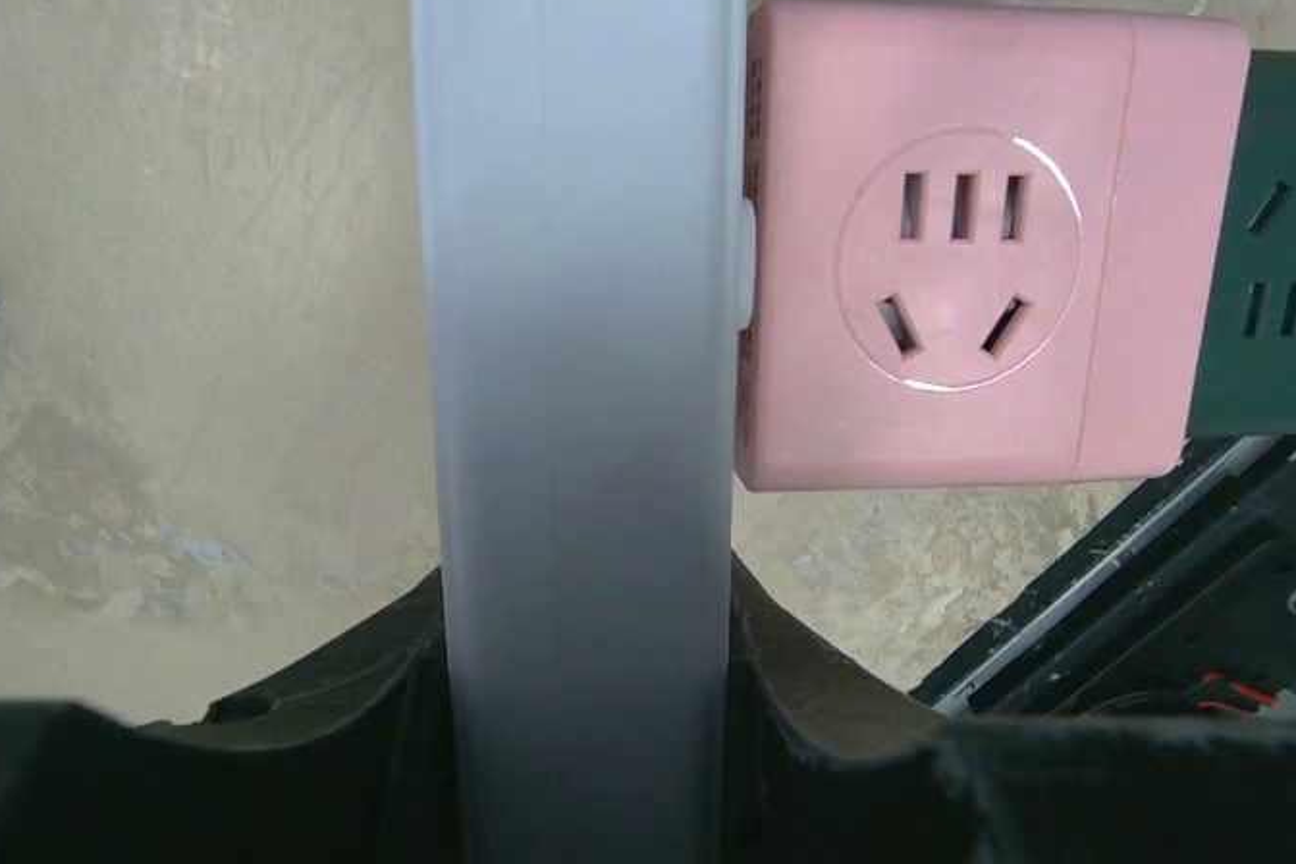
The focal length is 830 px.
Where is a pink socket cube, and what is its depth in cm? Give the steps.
Location: (994, 145)
Opposite edges: (985, 482), (1000, 8)
Size in pixels = √((1000 − 985)² + (482 − 8)²) = 474 px
Actual size ≈ 5.7 cm
Depth = focal length × actual size ÷ size in pixels = 830 × 5.7 ÷ 474 = 10.0 cm
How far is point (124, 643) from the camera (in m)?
0.300
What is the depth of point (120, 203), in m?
0.222
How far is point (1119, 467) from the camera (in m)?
0.107
